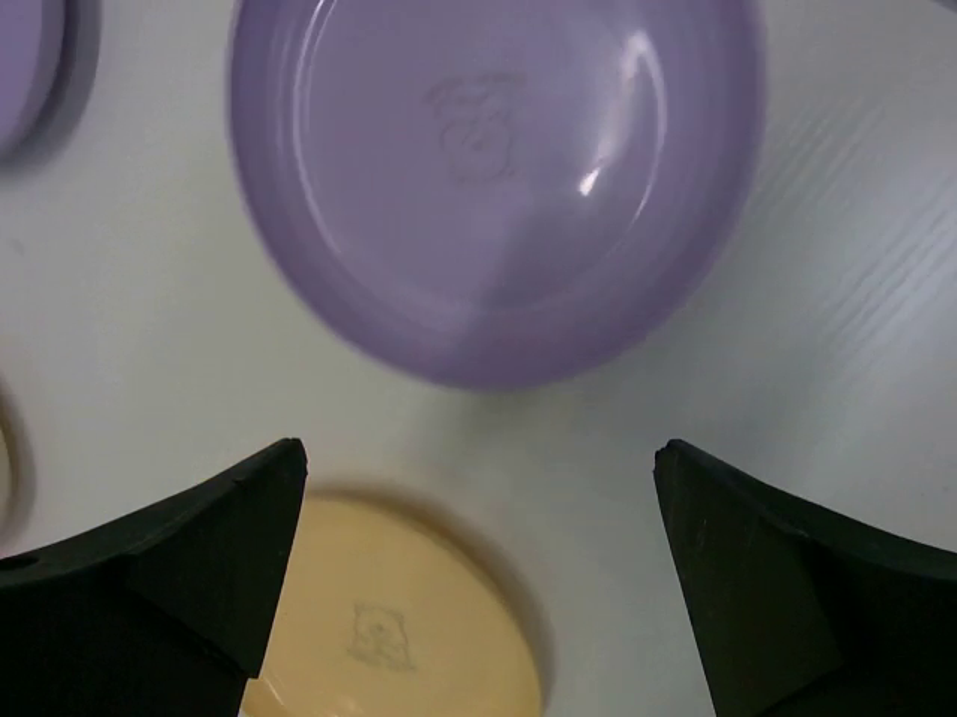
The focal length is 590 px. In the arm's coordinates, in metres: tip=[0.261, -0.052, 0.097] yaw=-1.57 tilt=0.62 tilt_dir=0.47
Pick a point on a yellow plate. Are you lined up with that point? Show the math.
Yellow plate: at (394, 628)
Going straight down, the gripper lands at: (553, 351)
Gap right in the picture ≈ -0.087 m
Gap up in the picture ≈ -0.170 m
Picture right, in the arm's axes = (cos(yaw), sin(yaw)) = (cos(-1.57), sin(-1.57)) = (0.001, -1.000)
Picture up, in the arm's axes = (-sin(yaw), cos(yaw)) = (1.000, 0.001)
Move = gap right × picture right + gap up × picture up = -0.087 × (0.001, -1.000) + (-0.170) × (1.000, 0.001) = (-0.170, 0.087) m
Goal = tip + move = (0.261, -0.052) + (-0.170, 0.087) = (0.091, 0.035) m
Length of the move = √((-0.170)² + 0.087²) = 0.191 m
Lined up (within 0.02 m)? 0.191 ≥ 0.02, so no
